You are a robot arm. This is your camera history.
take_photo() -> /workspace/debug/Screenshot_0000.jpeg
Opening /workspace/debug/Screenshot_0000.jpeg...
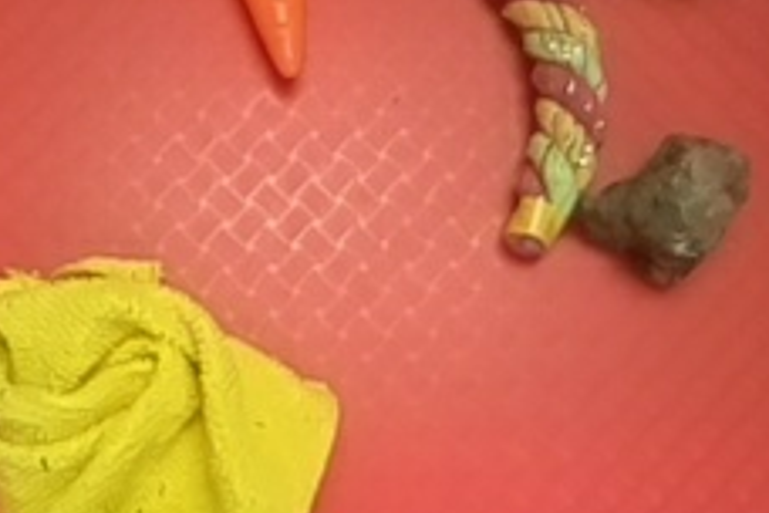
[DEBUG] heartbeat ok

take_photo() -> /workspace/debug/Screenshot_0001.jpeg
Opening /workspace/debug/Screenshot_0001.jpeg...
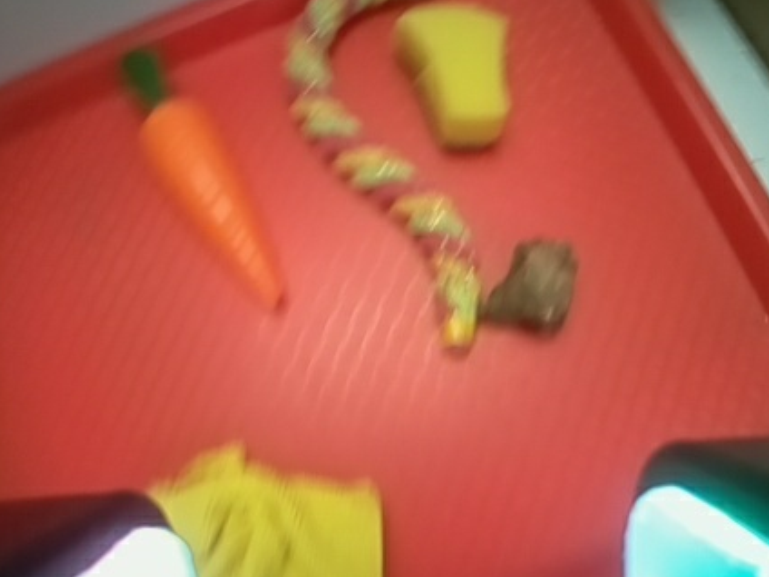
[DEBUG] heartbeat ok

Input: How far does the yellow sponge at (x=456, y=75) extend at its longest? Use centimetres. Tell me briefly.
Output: 6.1cm end to end.
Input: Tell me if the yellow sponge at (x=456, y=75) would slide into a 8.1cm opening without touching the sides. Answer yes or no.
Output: Yes.
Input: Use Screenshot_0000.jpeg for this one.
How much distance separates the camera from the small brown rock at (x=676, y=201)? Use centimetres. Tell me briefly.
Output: Somewhere near 26.9cm.
